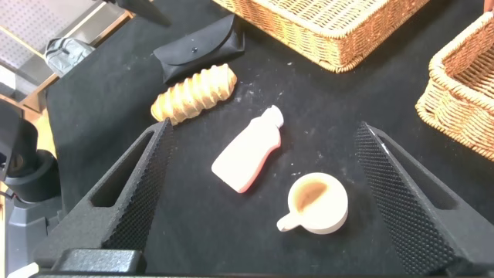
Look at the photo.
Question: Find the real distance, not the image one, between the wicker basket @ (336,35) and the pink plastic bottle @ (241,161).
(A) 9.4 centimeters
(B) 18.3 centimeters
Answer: B

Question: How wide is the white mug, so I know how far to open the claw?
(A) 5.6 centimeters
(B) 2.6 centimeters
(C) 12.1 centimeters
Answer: A

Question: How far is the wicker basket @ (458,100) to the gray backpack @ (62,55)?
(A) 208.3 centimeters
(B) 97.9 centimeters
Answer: A

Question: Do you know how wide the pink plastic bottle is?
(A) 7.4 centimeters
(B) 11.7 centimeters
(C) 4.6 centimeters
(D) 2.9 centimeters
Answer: C

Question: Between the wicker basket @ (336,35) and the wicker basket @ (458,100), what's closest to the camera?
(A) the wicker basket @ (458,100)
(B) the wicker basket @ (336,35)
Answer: A

